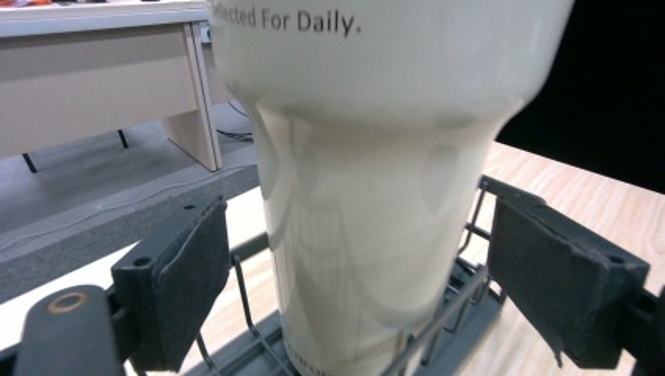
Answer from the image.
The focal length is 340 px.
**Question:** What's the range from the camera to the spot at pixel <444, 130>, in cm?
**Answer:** 7.9 cm

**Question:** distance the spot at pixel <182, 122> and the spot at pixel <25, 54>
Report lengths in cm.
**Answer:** 73.4 cm

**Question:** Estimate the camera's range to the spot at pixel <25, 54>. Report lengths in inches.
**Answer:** 42.0 in

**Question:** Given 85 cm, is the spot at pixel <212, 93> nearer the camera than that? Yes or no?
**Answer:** no

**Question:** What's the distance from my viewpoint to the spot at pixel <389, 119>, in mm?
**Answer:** 74 mm

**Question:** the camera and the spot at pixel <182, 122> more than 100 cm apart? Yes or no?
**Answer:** yes

